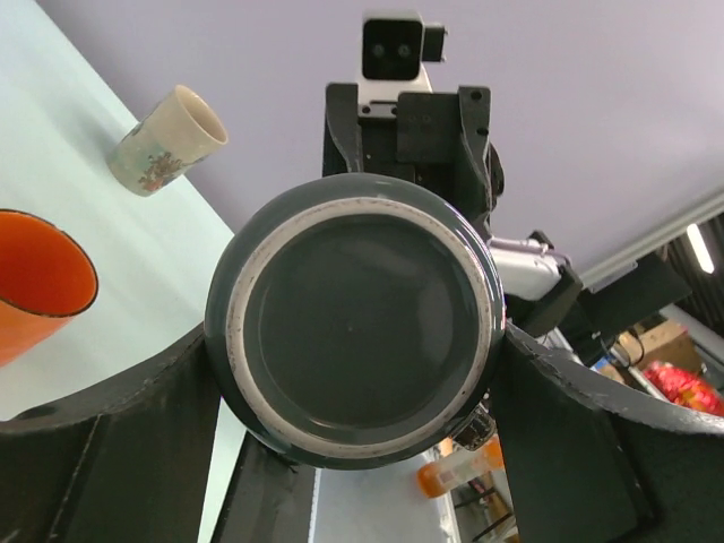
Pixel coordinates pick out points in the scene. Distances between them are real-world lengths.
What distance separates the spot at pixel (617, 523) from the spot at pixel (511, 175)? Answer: ~830mm
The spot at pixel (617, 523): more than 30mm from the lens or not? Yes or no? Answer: yes
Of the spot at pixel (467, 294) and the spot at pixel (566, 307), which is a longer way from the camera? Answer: the spot at pixel (566, 307)
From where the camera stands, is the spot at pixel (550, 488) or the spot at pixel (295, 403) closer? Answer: the spot at pixel (550, 488)
